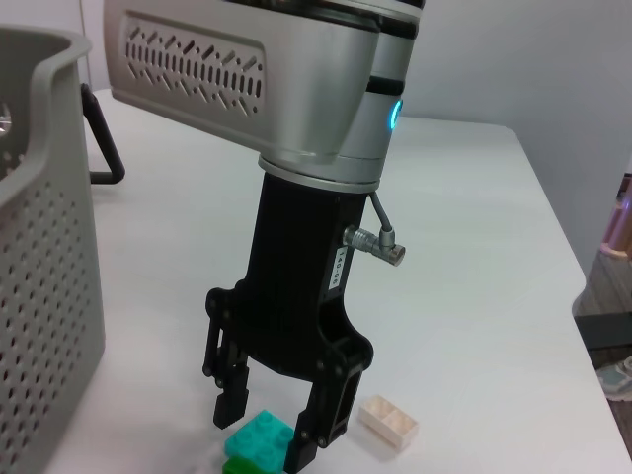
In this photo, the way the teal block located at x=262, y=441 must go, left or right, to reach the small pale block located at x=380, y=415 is right.
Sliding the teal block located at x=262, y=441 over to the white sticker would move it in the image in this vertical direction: up.
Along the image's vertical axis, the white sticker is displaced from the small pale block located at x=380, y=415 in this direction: up.
